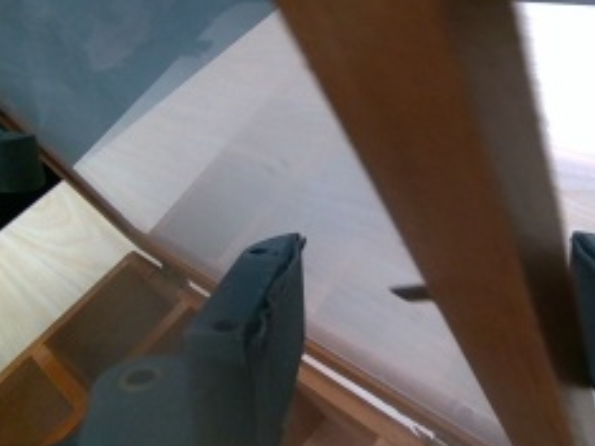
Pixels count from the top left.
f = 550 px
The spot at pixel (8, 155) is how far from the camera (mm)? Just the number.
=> 225
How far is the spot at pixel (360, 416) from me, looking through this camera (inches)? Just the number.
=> 7.3
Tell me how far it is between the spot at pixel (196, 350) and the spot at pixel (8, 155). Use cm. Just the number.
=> 18.3
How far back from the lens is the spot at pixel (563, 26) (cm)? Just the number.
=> 37.9
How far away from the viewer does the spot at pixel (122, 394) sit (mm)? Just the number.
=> 68
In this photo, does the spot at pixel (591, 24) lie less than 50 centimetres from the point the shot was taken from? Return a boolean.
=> true
